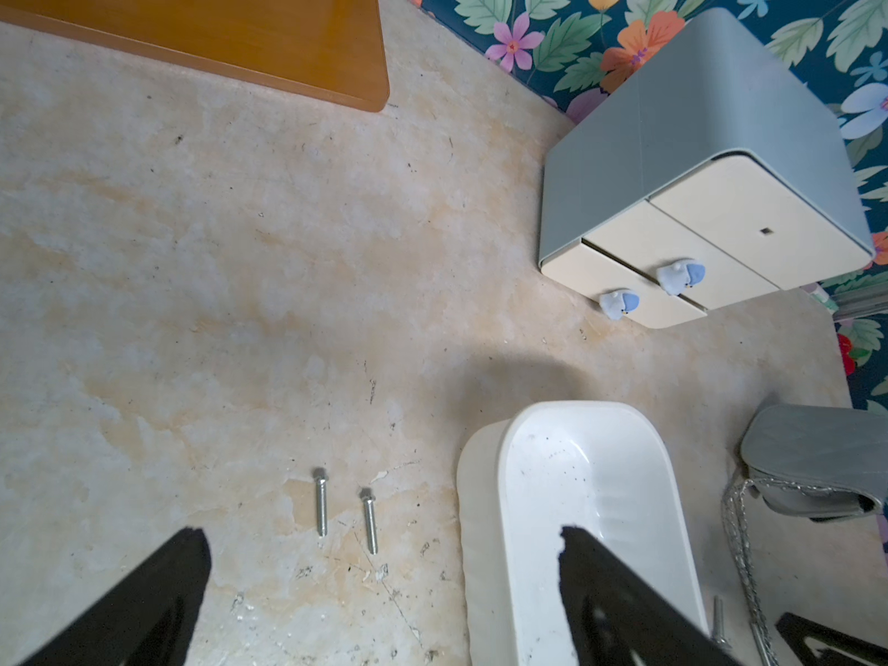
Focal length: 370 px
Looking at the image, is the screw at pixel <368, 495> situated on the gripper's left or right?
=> left
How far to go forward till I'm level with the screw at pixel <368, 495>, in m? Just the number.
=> 0.111
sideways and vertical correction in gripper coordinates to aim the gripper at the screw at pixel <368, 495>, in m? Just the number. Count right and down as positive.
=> [-0.015, 0.110]
